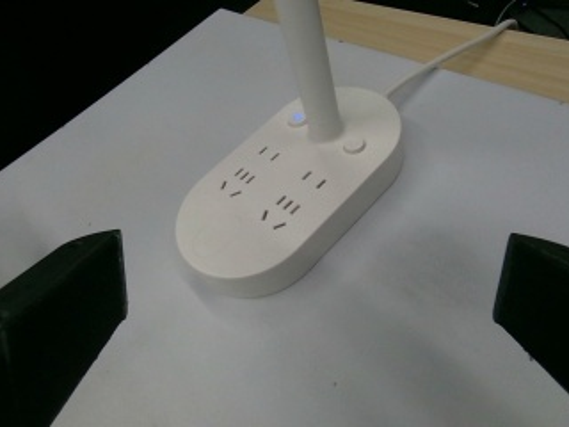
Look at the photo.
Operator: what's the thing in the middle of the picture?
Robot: it's a white rounded base with power sockets and two round buttons, with a post rising from it.
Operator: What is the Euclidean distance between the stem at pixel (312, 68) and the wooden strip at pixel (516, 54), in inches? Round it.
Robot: About 9 inches.
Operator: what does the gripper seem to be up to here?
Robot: it seems to be hovering open over the table, maybe about to press a button or reach for something, but it isn't touching anything yet.
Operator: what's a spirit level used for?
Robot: it's used to check whether a surface is perfectly horizontal or vertical.
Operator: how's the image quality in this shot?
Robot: a bit dim, soft and grainy
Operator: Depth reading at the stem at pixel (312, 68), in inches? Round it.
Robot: Roughly 9 inches from the viewpoint.
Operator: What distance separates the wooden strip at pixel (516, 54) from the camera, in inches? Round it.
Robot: It's about 13 inches away.
